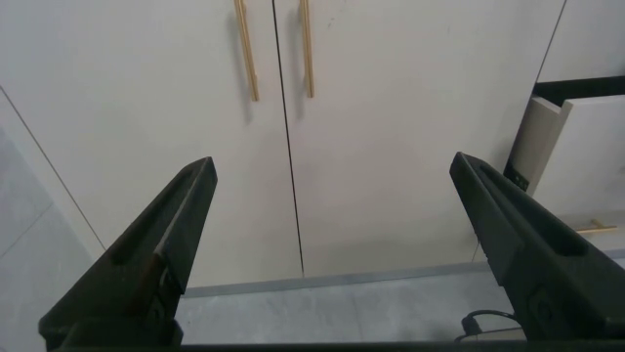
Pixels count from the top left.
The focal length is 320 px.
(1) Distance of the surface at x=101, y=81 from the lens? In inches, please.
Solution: Approximately 17.1 inches.
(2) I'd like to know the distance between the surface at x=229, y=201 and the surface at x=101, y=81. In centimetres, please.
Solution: Approximately 26.3 centimetres.
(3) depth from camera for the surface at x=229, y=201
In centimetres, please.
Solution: Approximately 57.1 centimetres.
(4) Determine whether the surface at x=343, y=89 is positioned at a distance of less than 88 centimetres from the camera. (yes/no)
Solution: Yes.
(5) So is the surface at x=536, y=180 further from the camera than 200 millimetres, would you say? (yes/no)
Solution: Yes.
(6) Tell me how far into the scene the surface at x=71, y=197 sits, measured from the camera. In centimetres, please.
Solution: Approximately 54.3 centimetres.
